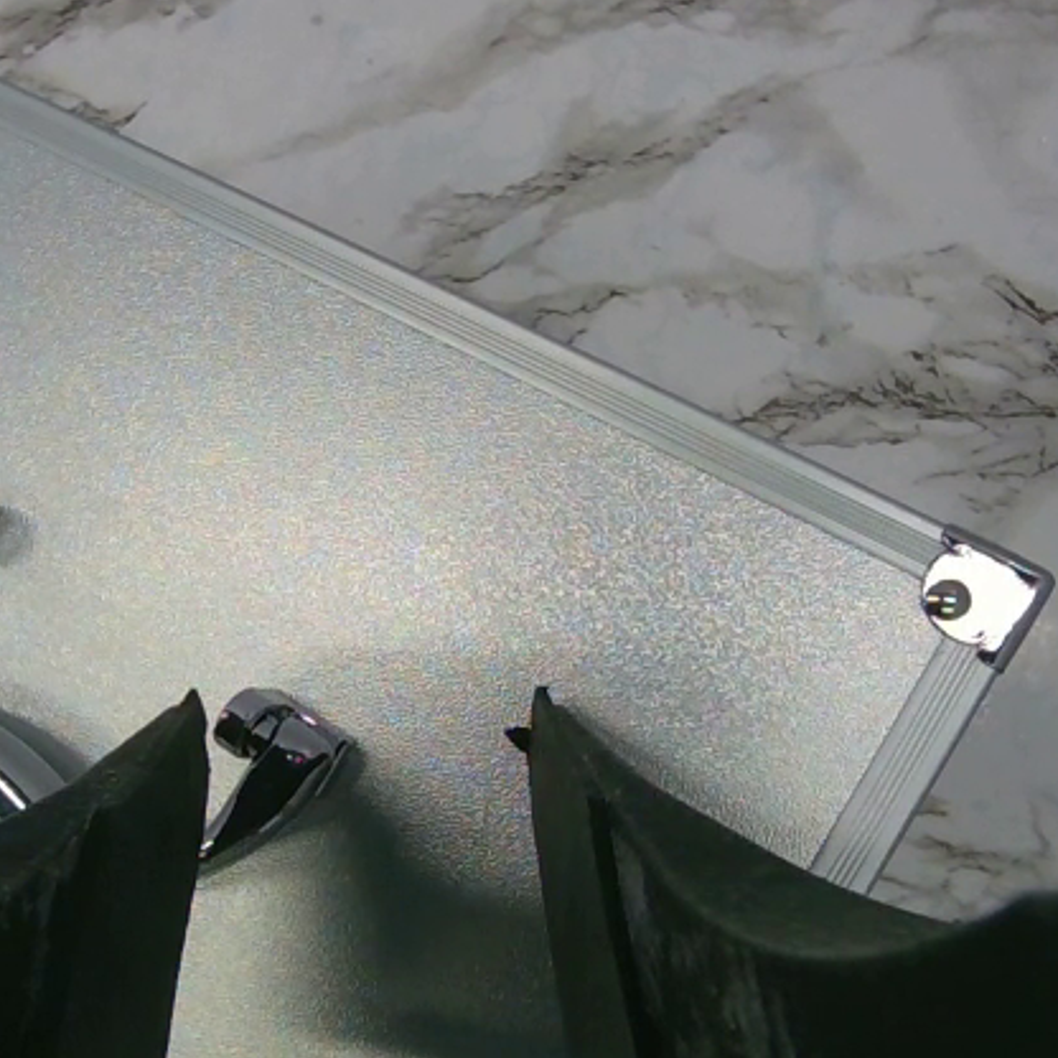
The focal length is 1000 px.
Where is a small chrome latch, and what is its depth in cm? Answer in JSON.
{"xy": [985, 596], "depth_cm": 13.9}
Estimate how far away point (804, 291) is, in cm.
30.4
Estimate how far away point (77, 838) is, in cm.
9.5
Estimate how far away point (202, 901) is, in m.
0.164
